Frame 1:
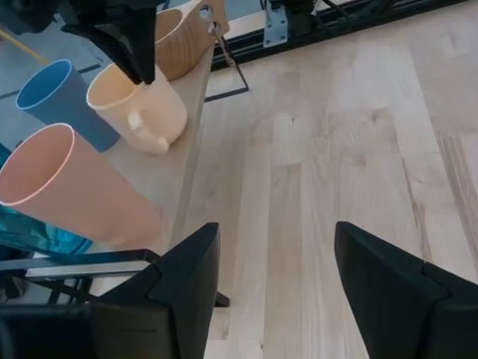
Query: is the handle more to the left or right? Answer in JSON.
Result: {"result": "left"}
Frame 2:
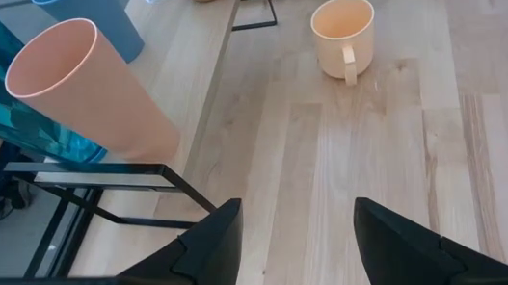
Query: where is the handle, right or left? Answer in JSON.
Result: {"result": "right"}
